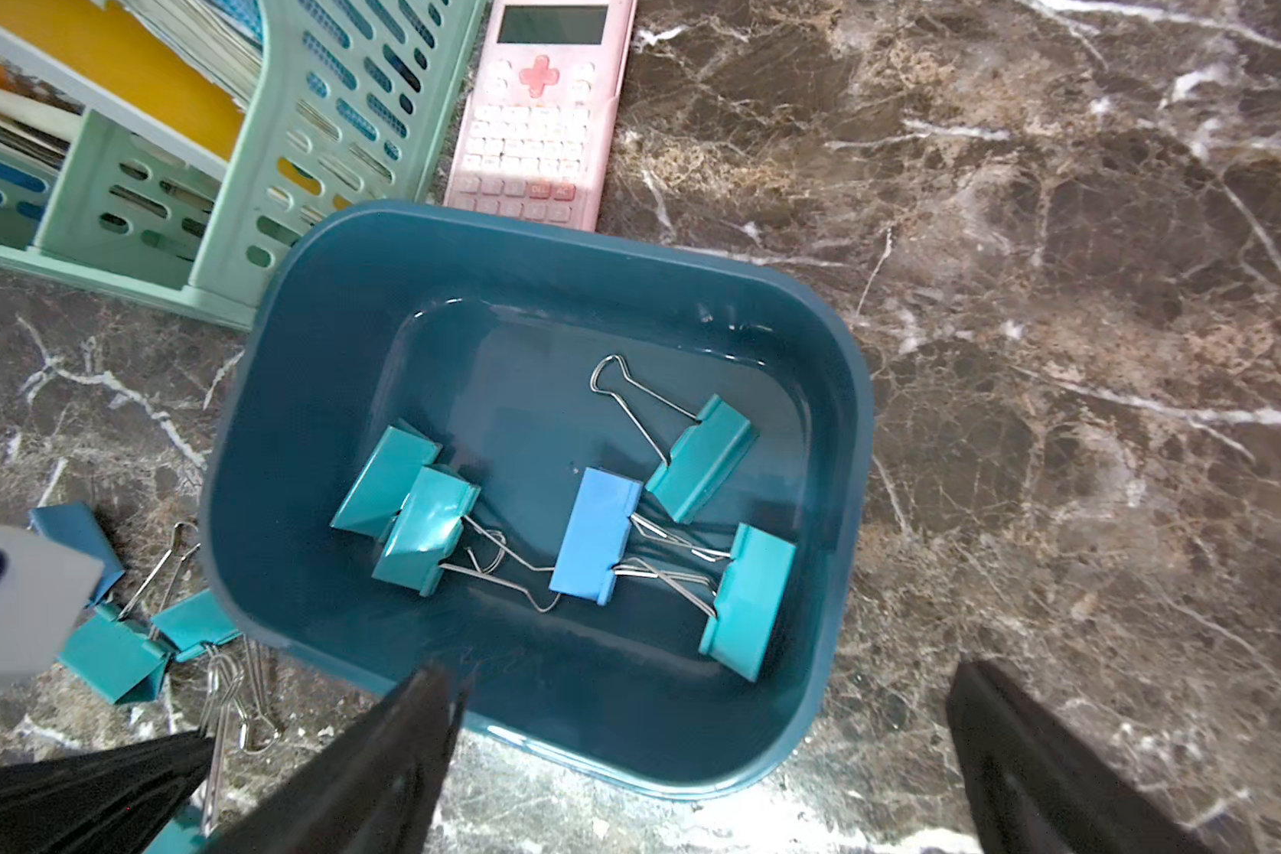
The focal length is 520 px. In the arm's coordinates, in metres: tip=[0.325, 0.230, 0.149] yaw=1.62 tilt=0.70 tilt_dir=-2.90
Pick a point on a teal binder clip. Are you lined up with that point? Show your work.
Teal binder clip: pixel (403, 453)
Going straight down, the gripper lands at: (745, 604)
Error right in the image ≈ -0.161 m
Error up in the image ≈ 0.059 m
Image right, in the arm's axes = (cos(yaw), sin(yaw)) = (cos(1.62), sin(1.62)) = (-0.049, 0.999)
Image up, in the arm's axes = (-sin(yaw), cos(yaw)) = (-0.999, -0.049)
Move = error right * image right + error up * image up = -0.161 * (-0.049, 0.999) + 0.059 * (-0.999, -0.049) = (-0.051, -0.164) m
Goal = tip + move = (0.325, 0.230) + (-0.051, -0.164) = (0.274, 0.066) m
Distance to move = sqrt((-0.051)^2 + (-0.164)^2) = 0.172 m
Lined up (within 0.02 m)? 0.172 >= 0.02, so no
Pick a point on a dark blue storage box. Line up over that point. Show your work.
Dark blue storage box: pixel (449, 319)
Going straight down, the gripper lands at: (745, 604)
Error right in the image ≈ -0.152 m
Error up in the image ≈ 0.125 m
Image right, in the arm's axes = (cos(yaw), sin(yaw)) = (cos(1.62), sin(1.62)) = (-0.049, 0.999)
Image up, in the arm's axes = (-sin(yaw), cos(yaw)) = (-0.999, -0.049)
Move = error right * image right + error up * image up = -0.152 * (-0.049, 0.999) + 0.125 * (-0.999, -0.049) = (-0.117, -0.158) m
Goal = tip + move = (0.325, 0.230) + (-0.117, -0.158) = (0.208, 0.072) m
Distance to move = sqrt((-0.117)^2 + (-0.158)^2) = 0.197 m
Lined up already (within 0.02 m)? 0.197 >= 0.02, so no
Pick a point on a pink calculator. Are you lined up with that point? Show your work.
Pink calculator: pixel (530, 160)
Going straight down, the gripper lands at: (745, 604)
Error right in the image ≈ -0.104 m
Error up in the image ≈ 0.194 m
Image right, in the arm's axes = (cos(yaw), sin(yaw)) = (cos(1.62), sin(1.62)) = (-0.049, 0.999)
Image up, in the arm's axes = (-sin(yaw), cos(yaw)) = (-0.999, -0.049)
Move = error right * image right + error up * image up = -0.104 * (-0.049, 0.999) + 0.194 * (-0.999, -0.049) = (-0.189, -0.113) m
Goal = tip + move = (0.325, 0.230) + (-0.189, -0.113) = (0.136, 0.117) m
Distance to move = sqrt((-0.189)^2 + (-0.113)^2) = 0.220 m
Lined up (within 0.02 m)? 0.220 >= 0.02, so no
